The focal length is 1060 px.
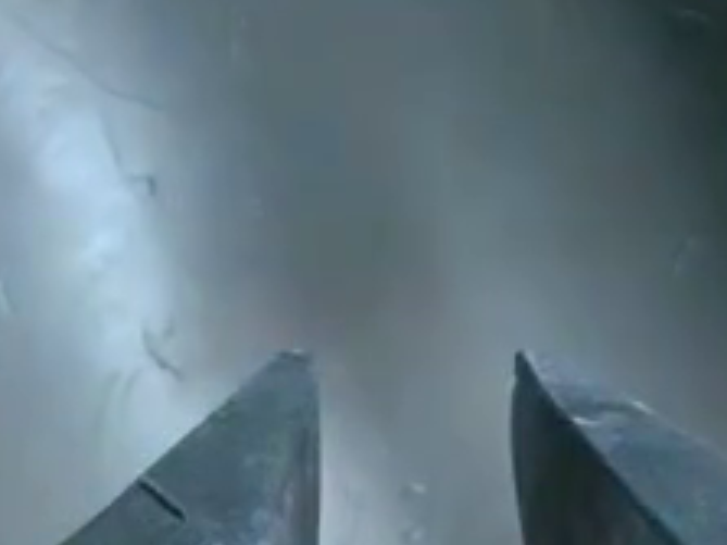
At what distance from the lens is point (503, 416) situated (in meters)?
0.333

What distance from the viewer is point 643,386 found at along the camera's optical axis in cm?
33.5

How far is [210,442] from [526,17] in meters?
0.266

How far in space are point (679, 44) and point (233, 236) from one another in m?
0.150

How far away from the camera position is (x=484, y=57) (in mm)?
325

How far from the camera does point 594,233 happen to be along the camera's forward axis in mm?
331

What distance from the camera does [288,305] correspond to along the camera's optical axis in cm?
32.6

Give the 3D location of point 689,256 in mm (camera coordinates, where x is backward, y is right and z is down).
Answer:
(-333, 101, -5)

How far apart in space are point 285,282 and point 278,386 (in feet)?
0.764

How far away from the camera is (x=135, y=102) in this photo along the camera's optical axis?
1.045 feet

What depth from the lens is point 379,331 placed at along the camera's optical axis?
328mm

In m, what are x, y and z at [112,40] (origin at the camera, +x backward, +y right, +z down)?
(-0.317, -0.076, -0.070)

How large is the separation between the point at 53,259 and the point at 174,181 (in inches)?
1.71

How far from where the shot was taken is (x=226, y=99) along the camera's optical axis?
0.320 meters

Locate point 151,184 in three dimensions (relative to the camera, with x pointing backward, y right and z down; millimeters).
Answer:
(-320, -64, -27)

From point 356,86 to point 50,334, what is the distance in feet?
0.392

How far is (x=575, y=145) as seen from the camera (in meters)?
0.328

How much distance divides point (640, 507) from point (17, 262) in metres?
0.274
